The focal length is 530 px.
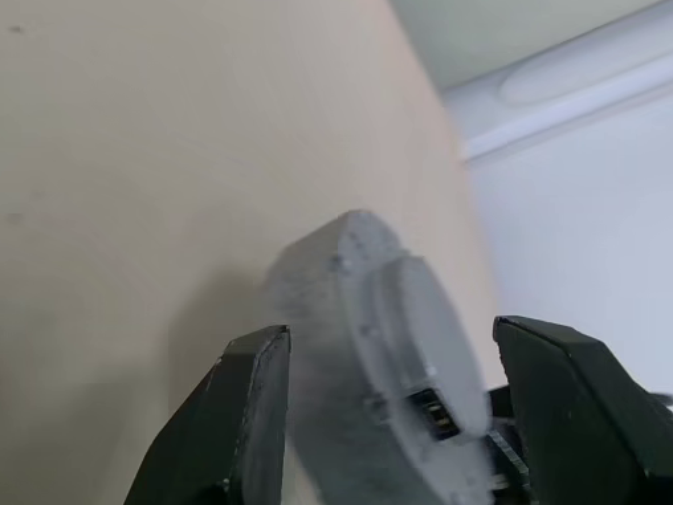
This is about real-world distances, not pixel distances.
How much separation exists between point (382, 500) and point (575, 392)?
0.223ft

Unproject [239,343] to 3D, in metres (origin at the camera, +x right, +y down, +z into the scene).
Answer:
(-0.018, 0.017, 0.095)

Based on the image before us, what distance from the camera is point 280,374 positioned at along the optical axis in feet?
0.335

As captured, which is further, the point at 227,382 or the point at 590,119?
the point at 590,119

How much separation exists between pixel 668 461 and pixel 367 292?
0.081 m

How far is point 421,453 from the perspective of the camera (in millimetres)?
120

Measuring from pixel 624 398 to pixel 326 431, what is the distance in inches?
2.77

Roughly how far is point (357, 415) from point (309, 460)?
0.063 ft

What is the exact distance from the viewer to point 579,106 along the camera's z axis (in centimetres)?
95.5

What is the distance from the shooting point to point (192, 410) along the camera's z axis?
0.236 feet

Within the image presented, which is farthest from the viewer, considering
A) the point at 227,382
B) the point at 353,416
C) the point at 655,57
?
the point at 655,57

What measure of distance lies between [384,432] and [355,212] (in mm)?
69

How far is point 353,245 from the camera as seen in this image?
141 mm

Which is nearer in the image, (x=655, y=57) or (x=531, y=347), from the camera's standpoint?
(x=531, y=347)

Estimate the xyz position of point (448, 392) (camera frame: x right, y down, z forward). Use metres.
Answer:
(0.027, 0.035, 0.127)

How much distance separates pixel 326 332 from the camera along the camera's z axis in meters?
0.123

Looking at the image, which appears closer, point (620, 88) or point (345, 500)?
point (345, 500)

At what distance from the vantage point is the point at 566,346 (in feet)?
0.261

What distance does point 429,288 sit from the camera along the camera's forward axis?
0.524 ft

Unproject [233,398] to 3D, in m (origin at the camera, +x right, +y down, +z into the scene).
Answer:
(-0.014, 0.021, 0.073)

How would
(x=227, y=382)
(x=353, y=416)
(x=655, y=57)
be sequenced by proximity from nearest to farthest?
(x=227, y=382)
(x=353, y=416)
(x=655, y=57)

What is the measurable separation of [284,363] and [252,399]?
3.4 centimetres

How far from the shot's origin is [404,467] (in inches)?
4.58
